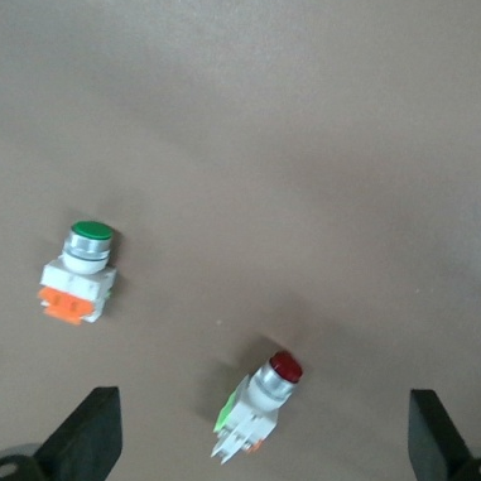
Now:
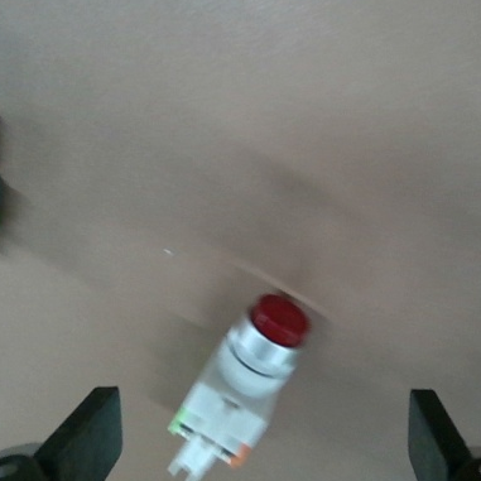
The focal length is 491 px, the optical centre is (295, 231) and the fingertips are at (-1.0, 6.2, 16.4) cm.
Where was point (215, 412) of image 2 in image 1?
[245, 419]
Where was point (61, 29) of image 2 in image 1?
[172, 193]
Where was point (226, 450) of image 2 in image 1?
[248, 441]
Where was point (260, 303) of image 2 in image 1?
[276, 356]
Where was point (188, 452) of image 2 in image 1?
[226, 442]
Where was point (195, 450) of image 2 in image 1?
[230, 441]
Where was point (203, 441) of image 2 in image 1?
[236, 436]
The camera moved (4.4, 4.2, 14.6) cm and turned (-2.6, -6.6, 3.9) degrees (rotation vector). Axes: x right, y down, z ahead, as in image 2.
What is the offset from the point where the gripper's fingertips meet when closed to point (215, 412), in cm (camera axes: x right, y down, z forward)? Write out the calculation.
Same point in image 1: (245, 419)
Lens distortion: small
Corrected for the turn = (245, 419) rotated by (2.6, 6.6, -3.9) degrees = (314, 394)
Shift in x = 314 - 215 = 99 px
Pixels from centre = 314 - 295 = 19 px
Depth = (focal length × move right - pixels from centre × move ahead) / shift = (491 × 4.4 - 19 × 14.6) / 99 = (2160.4 - 277.4) / 99 = 1883 / 99 = 19.0 cm
Right of the camera = (x - centre x) × depth / focal length = (215 - 295) × 19.0 / 491 = -3.1 cm
Down from the camera = (y - centre y) × depth / focal length = (412 - 231) × 19.0 / 491 = 7.0 cm
From the fingertips = (right, down, depth) - fingertips = (-3.1, 7.0, 19.0) - (-1.0, 6.2, 16.4) = (-2.1, 0.8, 2.6) cm
Would closing now pinch that exact spot? no
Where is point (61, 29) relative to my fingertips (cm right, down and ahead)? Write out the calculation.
Same point in image 1: (172, 193)
Lens distortion: small
Corrected for the turn = (172, 193) rotated by (2.6, 6.6, -3.9) degrees = (227, 178)
Shift in x = 227 - 61 = 166 px
Pixels from centre = 227 - 295 = -68 px
Depth = (focal length × move right - pixels from centre × move ahead) / shift = (491 × 4.4 - (-68) × 14.6) / 166 = (2160.4 - (-992.8)) / 166 = 3153.2 / 166 = 19.0 cm
Right of the camera ≈ -9.2 cm
Down from the camera ≈ -7.9 cm
From the fingertips = (right, down, depth) - fingertips = (-9.2, -7.9, 19.0) - (-1.0, 6.2, 16.4) = (-8.2, -14.1, 2.6) cm
Would closing now pinch that exact spot? no
